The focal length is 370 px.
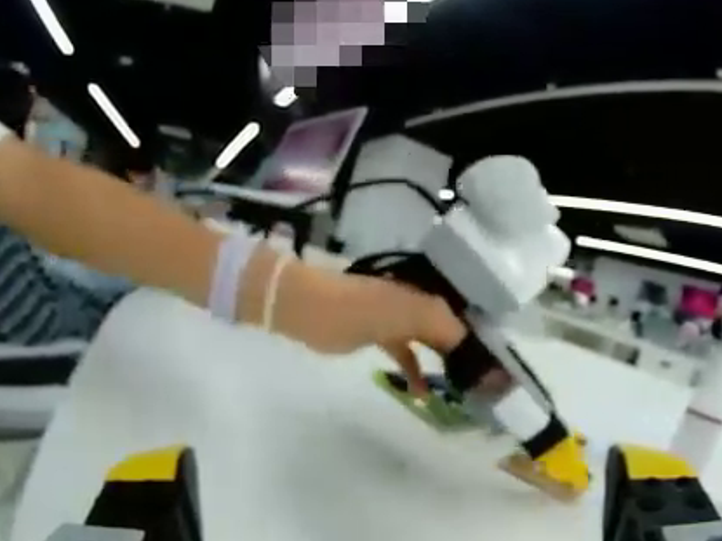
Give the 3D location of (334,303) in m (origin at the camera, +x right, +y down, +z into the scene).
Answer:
(-0.014, 0.018, 0.202)

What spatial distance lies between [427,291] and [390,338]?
0.034 meters

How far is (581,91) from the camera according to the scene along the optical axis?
237.2cm

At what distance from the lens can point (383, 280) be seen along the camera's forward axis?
21.2 cm

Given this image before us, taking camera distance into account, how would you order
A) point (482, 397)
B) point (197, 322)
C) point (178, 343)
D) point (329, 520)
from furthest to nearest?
1. point (197, 322)
2. point (178, 343)
3. point (482, 397)
4. point (329, 520)

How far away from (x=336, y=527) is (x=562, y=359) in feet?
2.306

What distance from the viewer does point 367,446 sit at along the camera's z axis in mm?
227

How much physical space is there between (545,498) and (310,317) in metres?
0.190

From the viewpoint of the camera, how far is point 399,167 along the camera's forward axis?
4487mm

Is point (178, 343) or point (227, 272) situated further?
point (178, 343)

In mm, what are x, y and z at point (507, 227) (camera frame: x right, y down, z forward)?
(75, -23, 180)

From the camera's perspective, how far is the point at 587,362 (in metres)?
0.694

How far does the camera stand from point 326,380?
330 millimetres

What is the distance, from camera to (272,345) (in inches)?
15.30

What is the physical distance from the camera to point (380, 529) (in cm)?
14.5

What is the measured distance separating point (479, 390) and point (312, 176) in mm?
715

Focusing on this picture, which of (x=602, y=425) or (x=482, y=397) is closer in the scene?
(x=482, y=397)

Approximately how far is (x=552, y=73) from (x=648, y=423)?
317.7 centimetres

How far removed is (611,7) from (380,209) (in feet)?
10.868

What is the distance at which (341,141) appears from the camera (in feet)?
2.604

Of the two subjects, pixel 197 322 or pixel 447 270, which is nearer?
pixel 447 270

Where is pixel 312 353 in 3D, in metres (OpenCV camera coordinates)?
(-0.054, 0.090, 0.393)

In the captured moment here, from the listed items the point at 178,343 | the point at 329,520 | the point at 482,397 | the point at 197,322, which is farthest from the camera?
the point at 197,322
